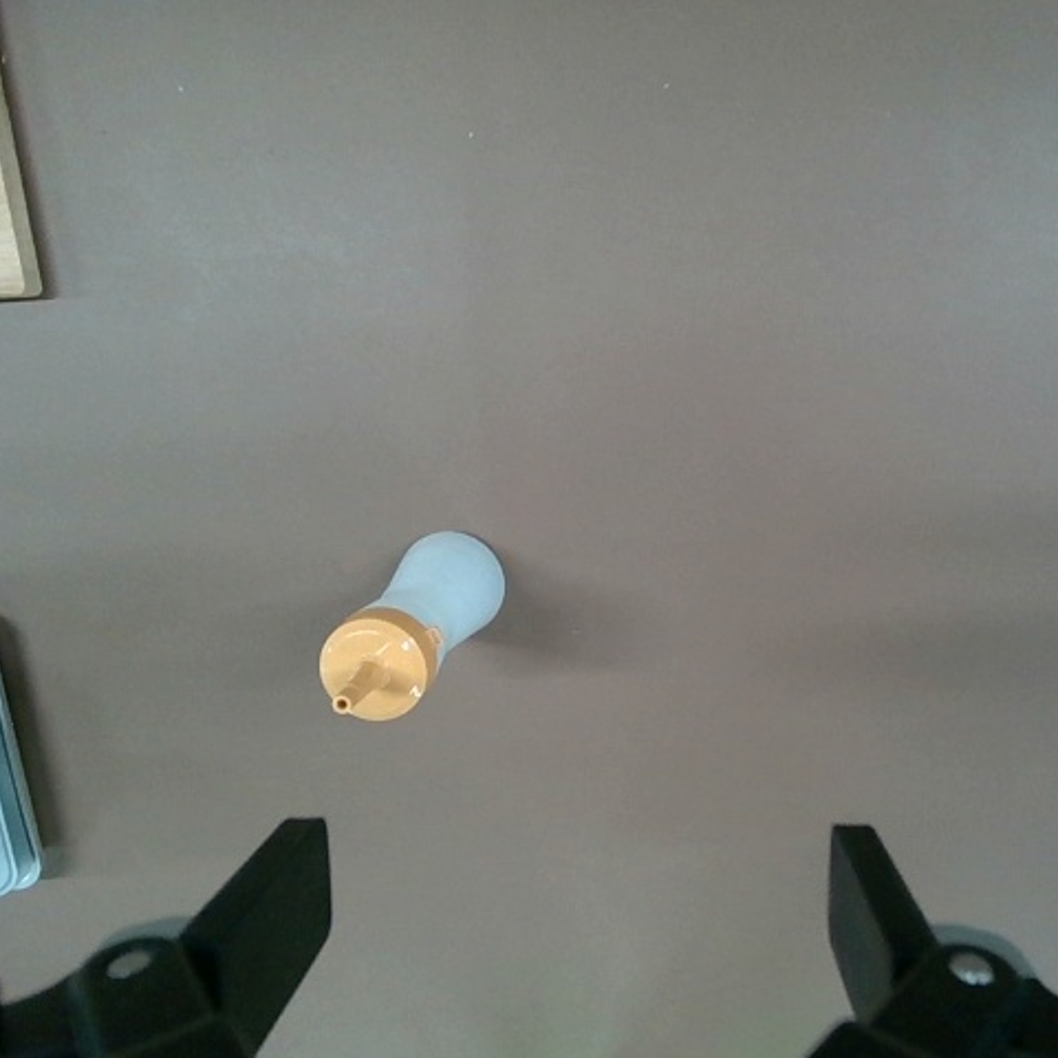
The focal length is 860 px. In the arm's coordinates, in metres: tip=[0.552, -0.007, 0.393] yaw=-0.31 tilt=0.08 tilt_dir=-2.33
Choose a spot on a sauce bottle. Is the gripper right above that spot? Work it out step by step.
Sauce bottle: at (411, 627)
Going straight down, the gripper lands at: (640, 510)
Error right in the image ≈ -0.109 m
Error up in the image ≈ -0.033 m
Image right, in the arm's axes = (cos(yaw), sin(yaw)) = (cos(-0.31), sin(-0.31)) = (0.952, -0.305)
Image up, in the arm's axes = (-sin(yaw), cos(yaw)) = (0.305, 0.952)
Move = error right × image right + error up × image up = -0.109 × (0.952, -0.305) + (-0.033) × (0.305, 0.952) = (-0.114, 0.002) m
New position = tip + move = (0.552, -0.007) + (-0.114, 0.002) = (0.438, -0.005) m
Distance to move = √((-0.114)² + 0.002²) = 0.114 m
Lined up (within 0.02 m)? 0.114 ≥ 0.02, so no
